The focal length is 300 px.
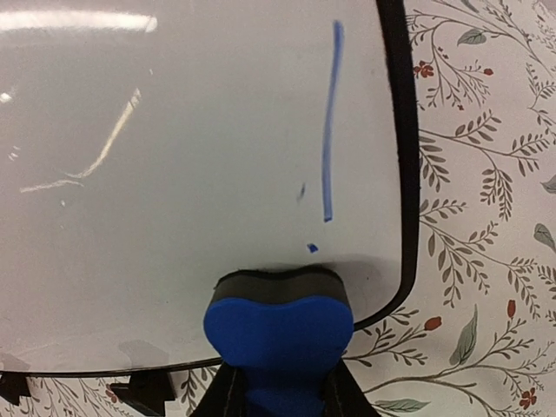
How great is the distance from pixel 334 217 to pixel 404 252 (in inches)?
1.18

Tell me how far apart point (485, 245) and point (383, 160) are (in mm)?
108

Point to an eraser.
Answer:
[279,327]

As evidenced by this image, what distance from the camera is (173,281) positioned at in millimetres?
83

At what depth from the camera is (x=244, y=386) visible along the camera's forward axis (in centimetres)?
7.5

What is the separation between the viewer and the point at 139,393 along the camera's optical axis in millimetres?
110

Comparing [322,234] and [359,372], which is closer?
[322,234]

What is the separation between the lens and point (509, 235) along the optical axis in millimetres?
129

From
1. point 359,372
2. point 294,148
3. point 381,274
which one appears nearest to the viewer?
point 294,148

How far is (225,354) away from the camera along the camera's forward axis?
73 millimetres

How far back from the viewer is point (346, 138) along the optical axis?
66mm

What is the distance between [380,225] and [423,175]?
0.082m

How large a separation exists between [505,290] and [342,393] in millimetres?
121

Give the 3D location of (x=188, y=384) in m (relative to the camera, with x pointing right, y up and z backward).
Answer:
(-0.049, -0.096, -0.135)

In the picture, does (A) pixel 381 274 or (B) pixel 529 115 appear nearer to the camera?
(A) pixel 381 274

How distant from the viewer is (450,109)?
0.487 ft

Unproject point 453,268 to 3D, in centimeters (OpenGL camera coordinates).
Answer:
(8.9, -3.1, -13.1)

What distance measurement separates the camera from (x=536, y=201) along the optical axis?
0.426 feet
